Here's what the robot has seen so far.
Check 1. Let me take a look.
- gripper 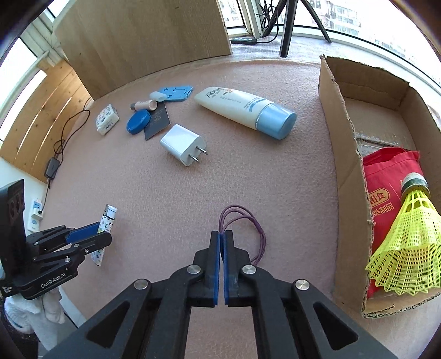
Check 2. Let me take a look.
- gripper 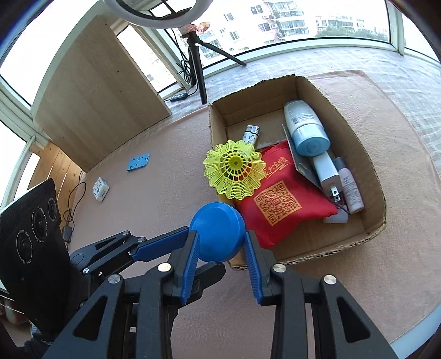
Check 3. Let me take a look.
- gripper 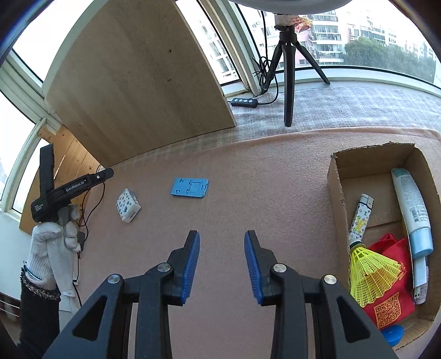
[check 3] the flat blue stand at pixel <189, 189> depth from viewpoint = 317 millimeters
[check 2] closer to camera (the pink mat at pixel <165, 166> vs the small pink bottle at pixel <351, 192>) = The small pink bottle
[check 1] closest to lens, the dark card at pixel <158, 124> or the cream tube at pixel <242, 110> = The cream tube
